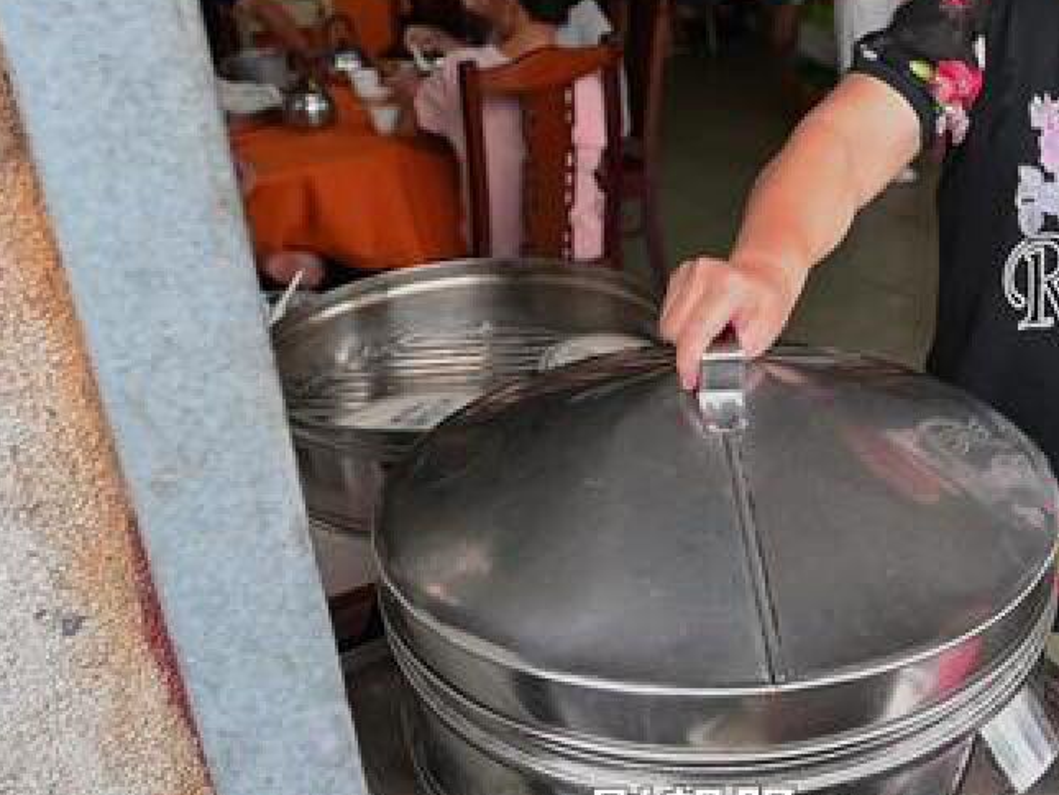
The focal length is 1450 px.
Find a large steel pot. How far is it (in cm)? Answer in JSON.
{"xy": [716, 646], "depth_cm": 78.2}
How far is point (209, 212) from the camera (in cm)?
66.6
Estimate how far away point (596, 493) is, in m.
0.84
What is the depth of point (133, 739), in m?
0.74
